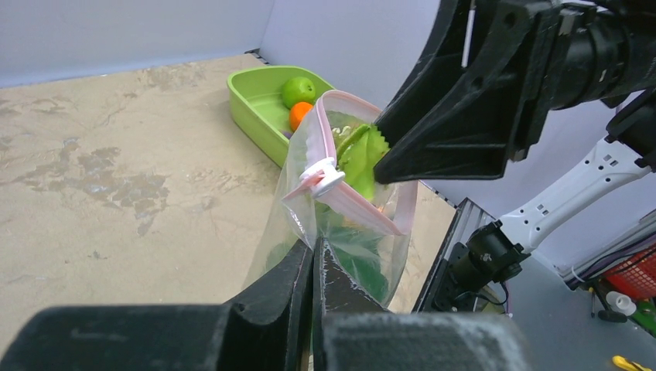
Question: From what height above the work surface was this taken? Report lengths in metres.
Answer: 0.416m

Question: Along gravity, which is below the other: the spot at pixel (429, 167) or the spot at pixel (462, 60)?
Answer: the spot at pixel (429, 167)

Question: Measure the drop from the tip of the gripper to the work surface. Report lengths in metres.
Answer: 0.305m

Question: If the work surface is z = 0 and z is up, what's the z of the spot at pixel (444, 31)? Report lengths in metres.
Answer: 0.382m

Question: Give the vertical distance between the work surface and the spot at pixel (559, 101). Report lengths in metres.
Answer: 0.383m

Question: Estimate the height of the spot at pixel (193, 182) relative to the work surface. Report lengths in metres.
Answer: 0.000m

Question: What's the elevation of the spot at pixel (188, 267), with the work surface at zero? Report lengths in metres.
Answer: 0.000m

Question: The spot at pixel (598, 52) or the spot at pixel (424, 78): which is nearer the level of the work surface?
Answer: the spot at pixel (424, 78)

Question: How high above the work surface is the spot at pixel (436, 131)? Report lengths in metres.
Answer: 0.342m

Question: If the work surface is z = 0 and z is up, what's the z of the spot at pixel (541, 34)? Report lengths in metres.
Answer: 0.409m

